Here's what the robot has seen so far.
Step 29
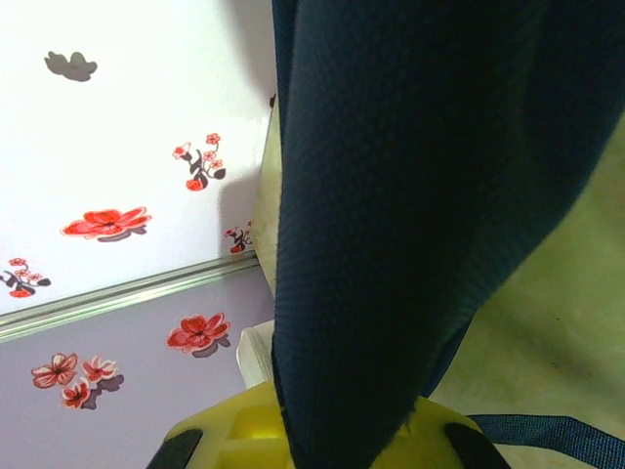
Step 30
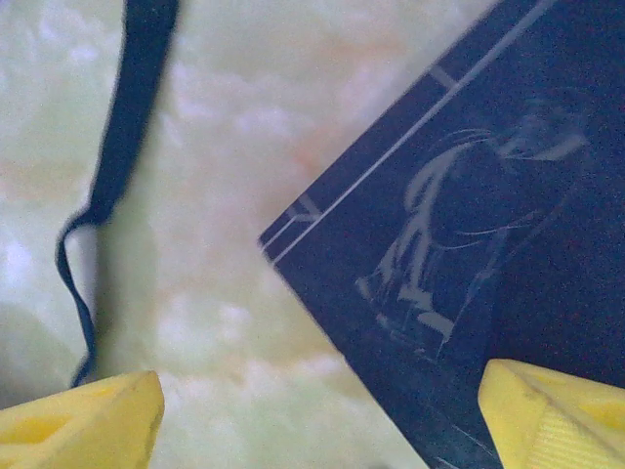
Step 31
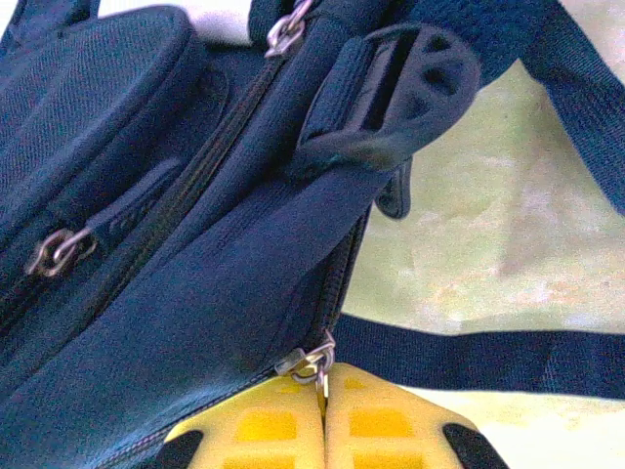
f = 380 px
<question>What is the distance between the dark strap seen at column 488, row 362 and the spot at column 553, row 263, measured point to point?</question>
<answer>2.0 inches</answer>
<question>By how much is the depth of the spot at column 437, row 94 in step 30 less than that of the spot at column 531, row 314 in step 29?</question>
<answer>4.8 inches</answer>
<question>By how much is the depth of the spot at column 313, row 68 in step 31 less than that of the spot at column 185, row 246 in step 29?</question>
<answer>24.2 inches</answer>
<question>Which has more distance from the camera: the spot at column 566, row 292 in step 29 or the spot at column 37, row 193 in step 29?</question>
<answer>The spot at column 37, row 193 in step 29</answer>
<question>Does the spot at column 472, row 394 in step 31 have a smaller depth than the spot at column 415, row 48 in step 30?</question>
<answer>No</answer>
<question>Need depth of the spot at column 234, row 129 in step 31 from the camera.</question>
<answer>3.6 inches</answer>
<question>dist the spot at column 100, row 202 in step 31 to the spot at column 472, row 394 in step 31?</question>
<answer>6.2 inches</answer>
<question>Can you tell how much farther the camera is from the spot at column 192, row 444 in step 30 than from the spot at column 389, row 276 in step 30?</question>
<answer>1.0 inches</answer>
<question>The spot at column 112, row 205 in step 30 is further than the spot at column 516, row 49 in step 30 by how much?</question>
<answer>2.1 inches</answer>
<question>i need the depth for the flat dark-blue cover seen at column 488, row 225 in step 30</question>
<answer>3.8 inches</answer>
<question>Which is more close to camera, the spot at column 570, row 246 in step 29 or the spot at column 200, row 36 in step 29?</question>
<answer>The spot at column 570, row 246 in step 29</answer>
